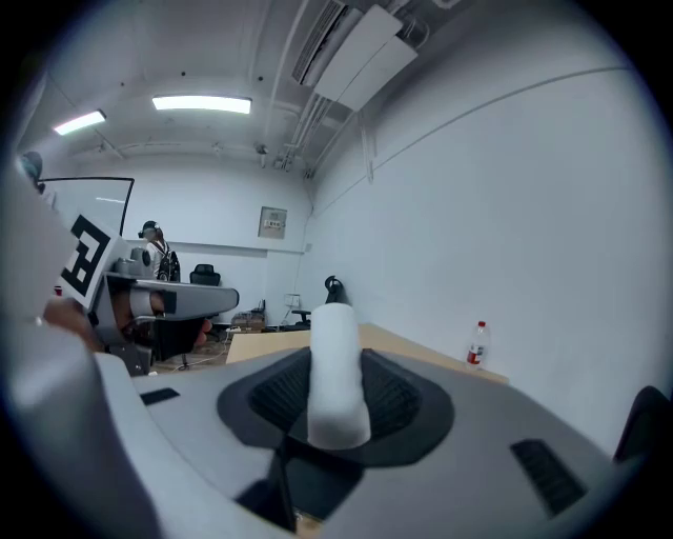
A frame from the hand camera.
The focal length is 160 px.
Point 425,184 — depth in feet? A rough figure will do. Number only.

3

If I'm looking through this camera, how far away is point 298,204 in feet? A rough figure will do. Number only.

10

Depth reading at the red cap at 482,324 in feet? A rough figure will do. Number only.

2

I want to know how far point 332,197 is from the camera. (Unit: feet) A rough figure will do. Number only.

7

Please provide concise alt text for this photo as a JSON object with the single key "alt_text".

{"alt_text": "Fisheye view from a gripper holding a white cylindrical object in a white-walled room with a table, a bottle and a person in the background."}

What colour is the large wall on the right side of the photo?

The large wall on the right side is white.

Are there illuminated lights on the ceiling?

Yes, there are illuminated lights on the ceiling.

